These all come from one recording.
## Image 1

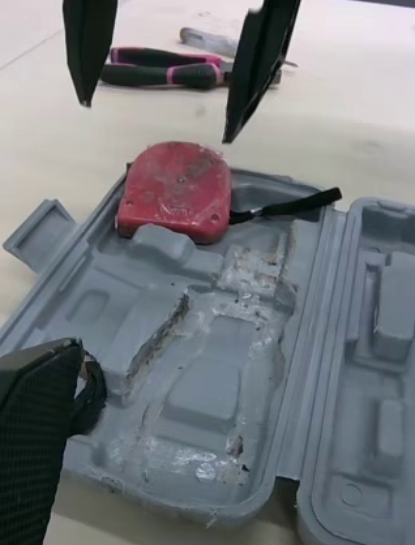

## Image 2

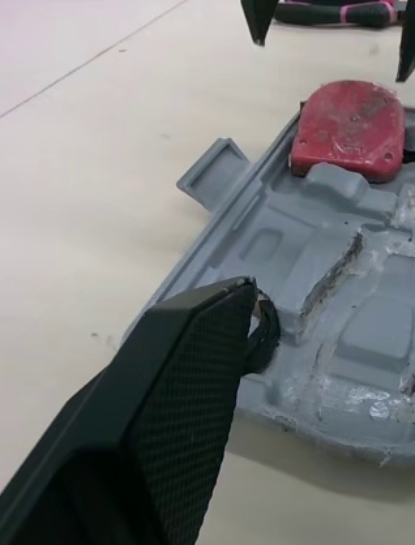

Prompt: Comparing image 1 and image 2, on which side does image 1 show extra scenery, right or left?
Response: right

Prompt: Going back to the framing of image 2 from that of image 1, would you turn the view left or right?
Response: left

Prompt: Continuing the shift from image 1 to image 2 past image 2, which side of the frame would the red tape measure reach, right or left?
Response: right

